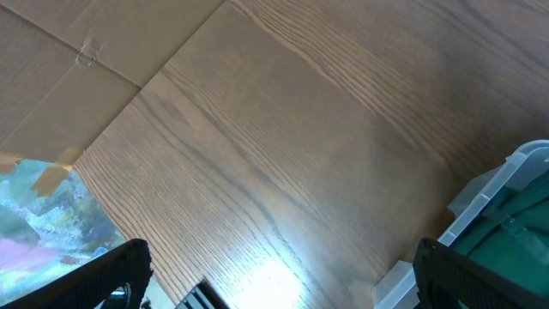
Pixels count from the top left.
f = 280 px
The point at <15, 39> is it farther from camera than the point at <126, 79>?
No

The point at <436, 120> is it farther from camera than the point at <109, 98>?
No

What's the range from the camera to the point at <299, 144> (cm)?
46.8

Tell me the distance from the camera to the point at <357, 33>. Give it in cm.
48.5

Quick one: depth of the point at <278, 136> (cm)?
47.9

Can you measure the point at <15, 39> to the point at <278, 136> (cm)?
39.1

